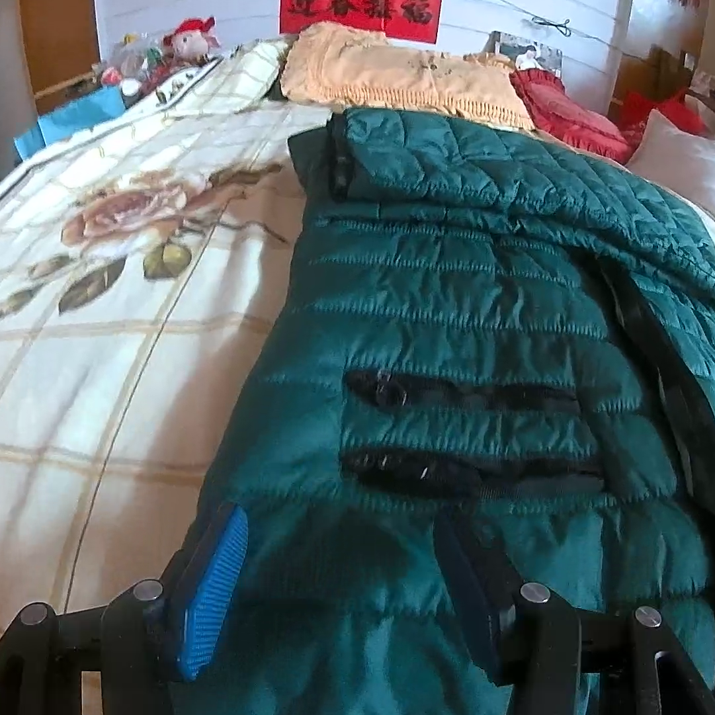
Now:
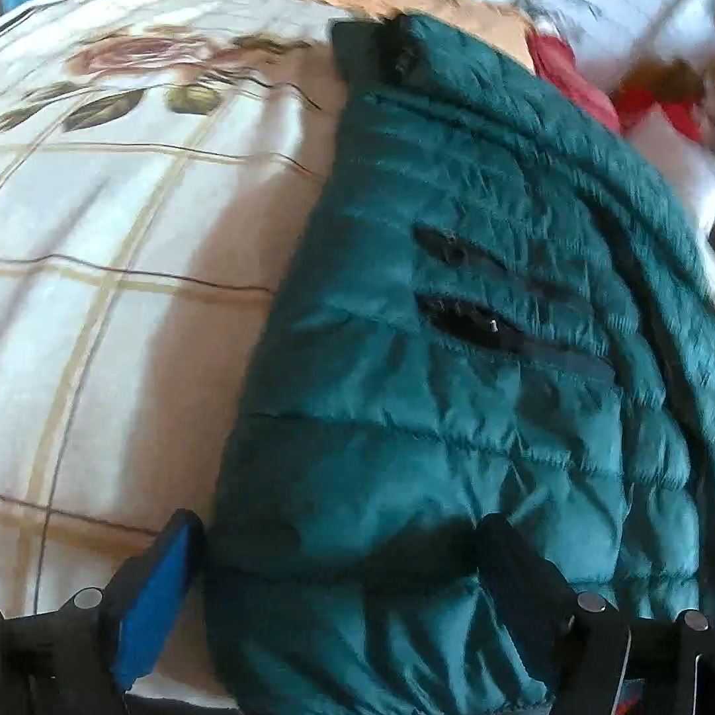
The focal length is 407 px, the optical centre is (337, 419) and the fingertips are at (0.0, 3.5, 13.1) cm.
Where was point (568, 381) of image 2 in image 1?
[525, 515]
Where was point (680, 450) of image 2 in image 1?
[690, 550]
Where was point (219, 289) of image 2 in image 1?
[175, 470]
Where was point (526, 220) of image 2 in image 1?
[493, 316]
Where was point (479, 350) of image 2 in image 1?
[412, 503]
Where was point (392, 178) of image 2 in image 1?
[328, 320]
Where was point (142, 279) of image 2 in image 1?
[118, 467]
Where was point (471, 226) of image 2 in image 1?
[418, 351]
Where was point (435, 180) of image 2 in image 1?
[380, 305]
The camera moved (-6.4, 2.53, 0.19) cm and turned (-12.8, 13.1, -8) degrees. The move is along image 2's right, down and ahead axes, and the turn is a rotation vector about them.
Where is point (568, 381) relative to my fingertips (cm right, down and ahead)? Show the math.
Match in image 1: (525, 515)
Lens distortion: too large to triangulate
Depth ~ 15.1 cm
Right of the camera ~ 9.7 cm
Down from the camera ~ -1.6 cm
Offset = (right, down, depth) - fingertips = (9.7, -1.6, 15.1) - (0.0, 3.5, 13.1) = (9.7, -5.1, 2.0) cm
Between the fingers? no
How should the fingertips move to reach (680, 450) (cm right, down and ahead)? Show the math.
Match in image 1: (690, 550)
Lens distortion: too large to triangulate
Depth ~ 14.8 cm
Right of the camera ~ 17.0 cm
Down from the camera ~ 1.5 cm
Offset = (right, down, depth) - fingertips = (17.0, 1.5, 14.8) - (0.0, 3.5, 13.1) = (17.0, -2.0, 1.7) cm
Between the fingers? no
